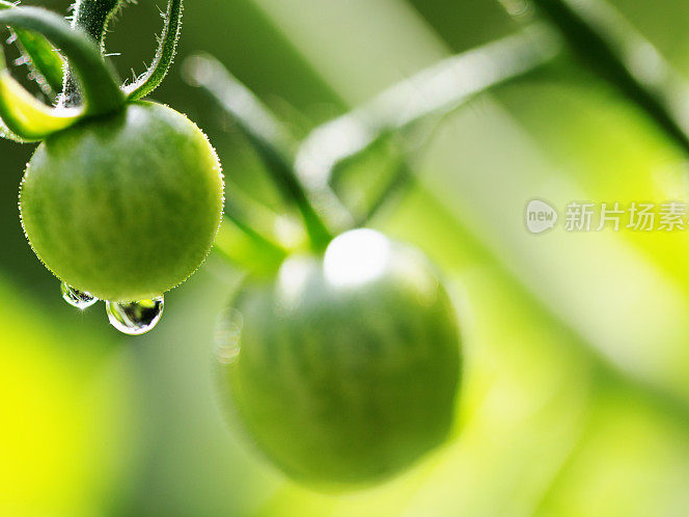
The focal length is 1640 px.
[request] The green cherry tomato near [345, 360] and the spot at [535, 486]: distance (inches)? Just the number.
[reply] 2.3
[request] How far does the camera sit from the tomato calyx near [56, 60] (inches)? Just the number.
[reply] 4.0
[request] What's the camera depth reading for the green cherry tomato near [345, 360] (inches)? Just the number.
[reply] 5.0
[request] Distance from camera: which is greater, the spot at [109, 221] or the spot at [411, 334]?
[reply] spot at [411, 334]
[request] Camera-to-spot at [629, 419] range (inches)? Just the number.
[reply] 7.5
